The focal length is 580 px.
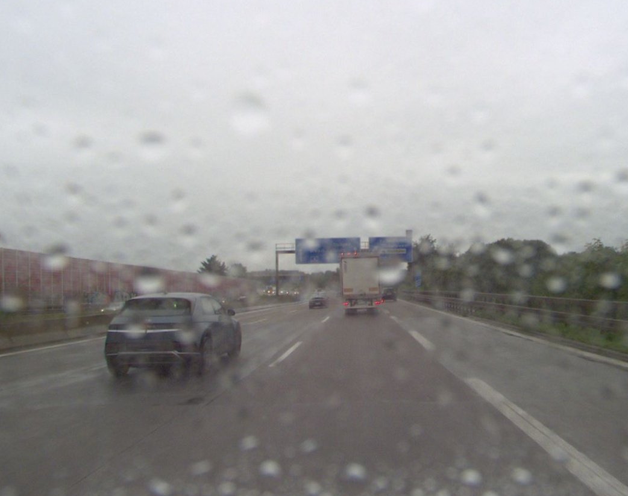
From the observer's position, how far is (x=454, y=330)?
21.1 metres

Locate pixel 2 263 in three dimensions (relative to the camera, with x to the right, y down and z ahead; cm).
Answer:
(-2655, 148, 5221)

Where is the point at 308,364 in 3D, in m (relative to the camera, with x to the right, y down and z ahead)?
(-0.05, 2.48, 12.42)

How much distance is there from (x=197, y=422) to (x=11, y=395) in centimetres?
414

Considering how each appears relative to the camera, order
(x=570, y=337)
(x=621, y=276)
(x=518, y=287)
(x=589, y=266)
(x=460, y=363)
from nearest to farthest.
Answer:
(x=460, y=363)
(x=570, y=337)
(x=621, y=276)
(x=589, y=266)
(x=518, y=287)

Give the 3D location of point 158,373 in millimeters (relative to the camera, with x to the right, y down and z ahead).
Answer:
(-2470, 2019, 9498)

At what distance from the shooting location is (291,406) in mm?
7729

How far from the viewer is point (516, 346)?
15013 millimetres

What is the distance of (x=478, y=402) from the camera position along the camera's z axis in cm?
762

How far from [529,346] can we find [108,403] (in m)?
10.6

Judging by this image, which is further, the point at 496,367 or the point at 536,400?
the point at 496,367

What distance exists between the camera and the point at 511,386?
8.91m

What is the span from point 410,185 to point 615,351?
6791 cm

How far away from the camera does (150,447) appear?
5864mm

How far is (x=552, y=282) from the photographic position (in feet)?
98.6

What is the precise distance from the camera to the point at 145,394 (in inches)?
359

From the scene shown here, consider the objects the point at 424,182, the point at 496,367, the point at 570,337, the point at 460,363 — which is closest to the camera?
the point at 496,367

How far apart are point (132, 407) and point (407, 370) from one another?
5.06 m

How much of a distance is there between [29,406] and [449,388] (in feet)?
20.2

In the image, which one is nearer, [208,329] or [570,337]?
[208,329]

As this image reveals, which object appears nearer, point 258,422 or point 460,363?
point 258,422

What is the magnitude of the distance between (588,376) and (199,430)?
22.3 ft

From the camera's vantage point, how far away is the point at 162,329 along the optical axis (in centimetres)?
957
